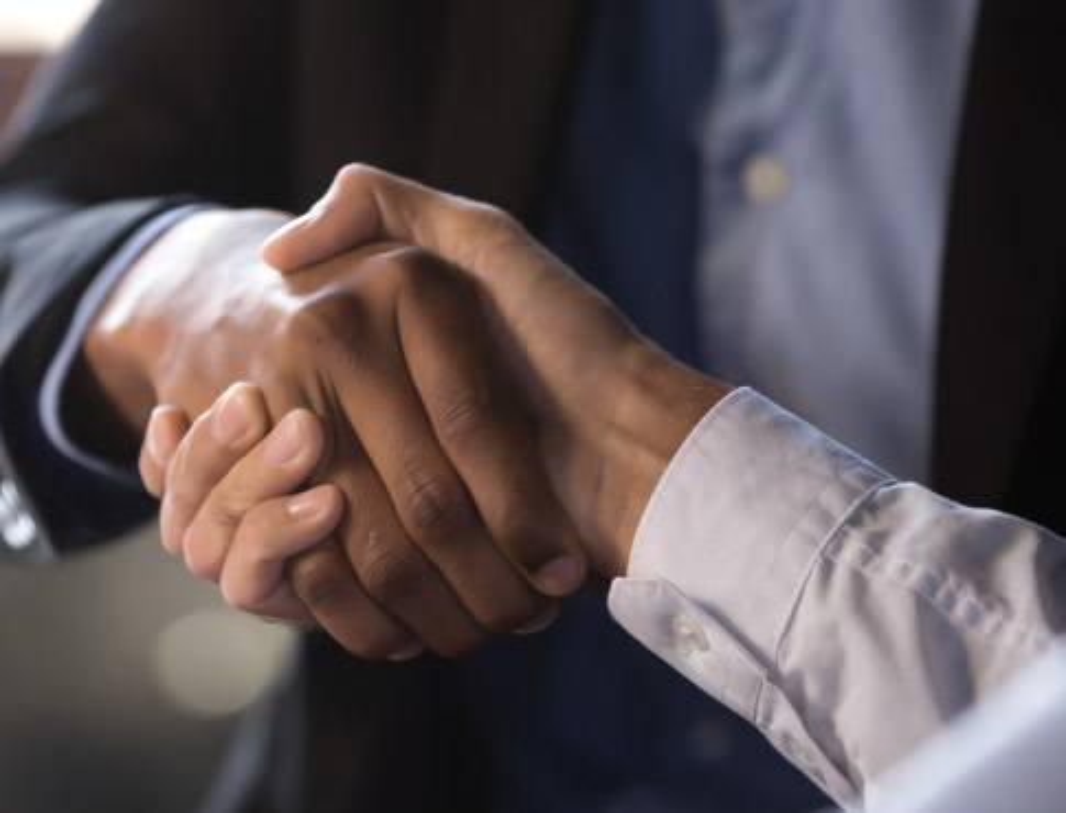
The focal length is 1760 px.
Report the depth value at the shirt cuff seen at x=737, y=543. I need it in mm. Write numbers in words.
Four hundred eighty-eight millimetres.
